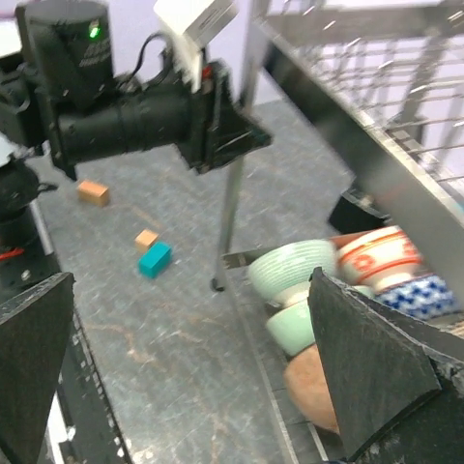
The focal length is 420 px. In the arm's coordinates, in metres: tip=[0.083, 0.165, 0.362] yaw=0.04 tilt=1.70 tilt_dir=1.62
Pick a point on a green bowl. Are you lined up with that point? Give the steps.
Green bowl: at (280, 270)
Going straight down, the gripper lands: below the image
Error right in the image ≈ 0.101 m
Error up in the image ≈ 0.215 m
Image right, in the arm's axes = (cos(yaw), sin(yaw)) = (cos(0.04), sin(0.04)) = (0.999, 0.040)
Image up, in the arm's axes = (-sin(yaw), cos(yaw)) = (-0.040, 0.999)
Move = error right · image right + error up · image up = 0.101 · (0.999, 0.040) + 0.215 · (-0.040, 0.999) = (0.092, 0.219) m
Goal = tip + move = (0.083, 0.165) + (0.092, 0.219) = (0.175, 0.384) m
Length of the move = √(0.092² + 0.219²) = 0.238 m
Lined up (within 0.02 m)? 0.238 ≥ 0.02, so no
